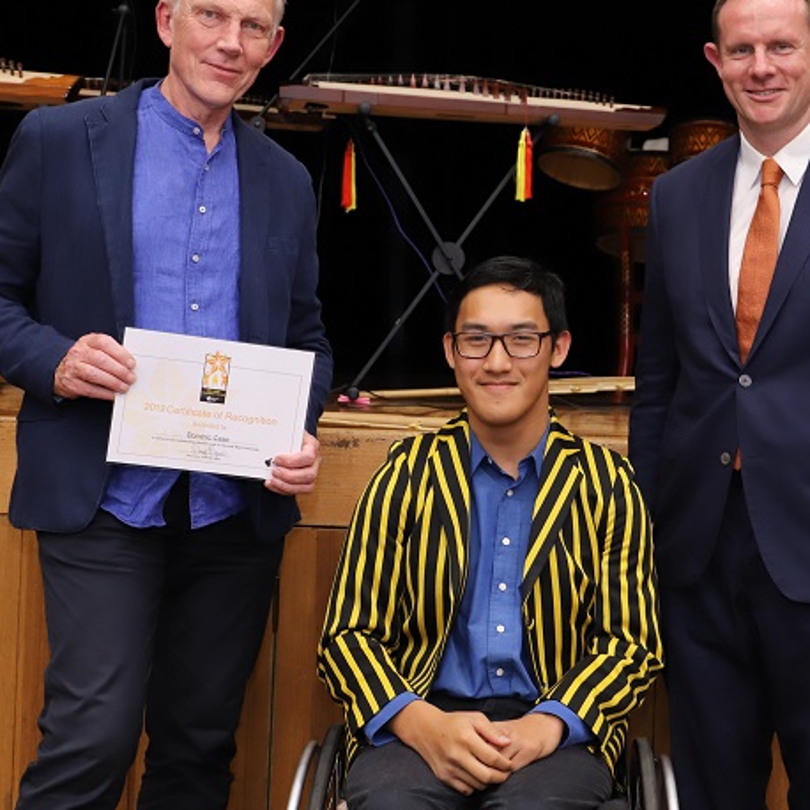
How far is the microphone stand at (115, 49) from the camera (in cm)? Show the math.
Edge pixels: (126, 2), (108, 93)
True span ≈ 29.7 cm
Span in pixels = √((126 - 108)² + (93 - 2)²) = 93 px
Focal length ≈ 1400 px
Distance = focal length × true span / span in pixels = 1400 × 29.7 / 93 = 447.1 cm
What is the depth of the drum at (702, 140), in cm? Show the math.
Edge pixels: (669, 159), (734, 127)
True span ≈ 26.6 cm
Span in pixels = √((734 - 669)² + (159 - 127)²) = 72 px
Distance = focal length × true span / span in pixels = 1400 × 26.6 / 72 = 517.2 cm
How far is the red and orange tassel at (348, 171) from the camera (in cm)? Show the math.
Edge pixels: (349, 139), (348, 213)
True span ≈ 22.7 cm
Span in pixels = √((349 - 348)² + (213 - 139)²) = 74 px
Distance = focal length × true span / span in pixels = 1400 × 22.7 / 74 = 429.5 cm
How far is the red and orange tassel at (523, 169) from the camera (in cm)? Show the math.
Edge pixels: (524, 127), (523, 202)
True span ≈ 22.9 cm
Span in pixels = √((524 - 523)² + (202 - 127)²) = 75 px
Distance = focal length × true span / span in pixels = 1400 × 22.9 / 75 = 427.5 cm
